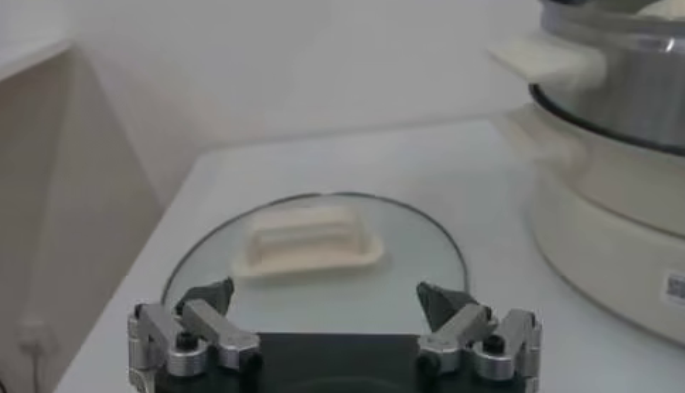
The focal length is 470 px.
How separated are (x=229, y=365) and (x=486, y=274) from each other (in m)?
0.317

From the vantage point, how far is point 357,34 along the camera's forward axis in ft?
2.104

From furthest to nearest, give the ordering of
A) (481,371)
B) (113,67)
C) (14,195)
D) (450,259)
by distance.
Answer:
(14,195)
(113,67)
(450,259)
(481,371)

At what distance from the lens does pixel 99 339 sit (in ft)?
1.355

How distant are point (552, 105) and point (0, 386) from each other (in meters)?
1.321

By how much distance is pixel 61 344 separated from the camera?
985 millimetres

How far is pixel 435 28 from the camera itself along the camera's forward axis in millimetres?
635

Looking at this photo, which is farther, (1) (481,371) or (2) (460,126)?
(2) (460,126)

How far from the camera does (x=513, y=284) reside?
40.5 centimetres

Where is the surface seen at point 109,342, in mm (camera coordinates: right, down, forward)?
(-209, 131, 407)

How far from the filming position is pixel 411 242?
0.464 metres

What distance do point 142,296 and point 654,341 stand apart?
16.95 inches

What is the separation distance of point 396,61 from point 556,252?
36.8 centimetres

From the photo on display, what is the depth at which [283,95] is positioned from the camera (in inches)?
27.07

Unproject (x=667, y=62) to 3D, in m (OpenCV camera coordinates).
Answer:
(0.170, -0.070, 0.251)

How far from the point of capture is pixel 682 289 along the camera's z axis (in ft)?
1.004

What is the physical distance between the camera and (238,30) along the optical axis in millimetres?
643

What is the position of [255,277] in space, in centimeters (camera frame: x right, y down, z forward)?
(-8.4, 7.7, 44.2)

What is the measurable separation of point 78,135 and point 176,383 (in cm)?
72.9

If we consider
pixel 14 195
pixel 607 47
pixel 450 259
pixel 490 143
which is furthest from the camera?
pixel 14 195

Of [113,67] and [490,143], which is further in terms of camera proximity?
[113,67]

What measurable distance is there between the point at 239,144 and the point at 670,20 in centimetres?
58.8

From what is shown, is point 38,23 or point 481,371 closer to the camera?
point 481,371
